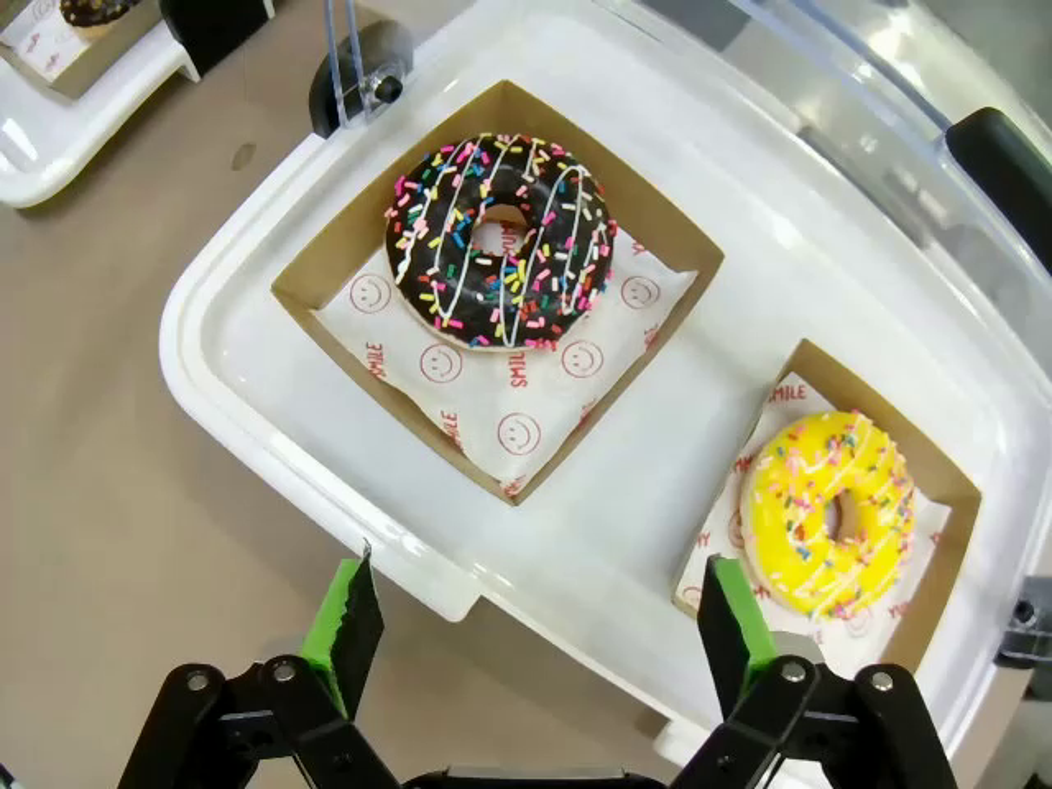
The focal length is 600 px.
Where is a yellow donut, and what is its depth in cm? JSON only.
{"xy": [830, 456], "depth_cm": 22.9}
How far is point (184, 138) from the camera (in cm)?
25.6
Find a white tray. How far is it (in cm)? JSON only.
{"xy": [579, 566], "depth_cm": 24.1}
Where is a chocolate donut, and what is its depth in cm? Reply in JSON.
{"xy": [484, 299], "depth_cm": 22.0}
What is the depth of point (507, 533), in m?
0.239
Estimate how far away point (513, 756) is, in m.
0.232
